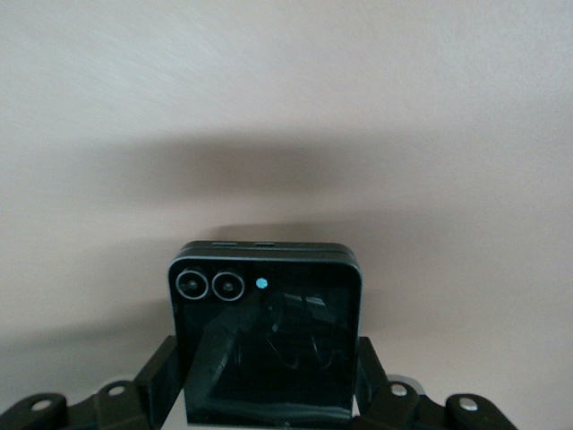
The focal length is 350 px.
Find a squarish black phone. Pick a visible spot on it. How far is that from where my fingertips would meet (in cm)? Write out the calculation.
Where the fingertips would meet: at (267, 350), depth ≈ 16.4 cm
Squarish black phone: at (265, 311), depth ≈ 12.9 cm
Forward = object depth - fingertip depth = 12.9 - 16.4 = -3.5 cm
Right of the fingertips ≈ 0.1 cm
Down from the fingertips ≈ -2.8 cm
Total distance = sqrt(forward^2 + right^2 + down^2) = sqrt((-3.5)^2 + 0.1^2 + (-2.8)^2) = 4.5 cm
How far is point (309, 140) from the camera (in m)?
0.172
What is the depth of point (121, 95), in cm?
15.3
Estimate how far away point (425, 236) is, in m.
0.198
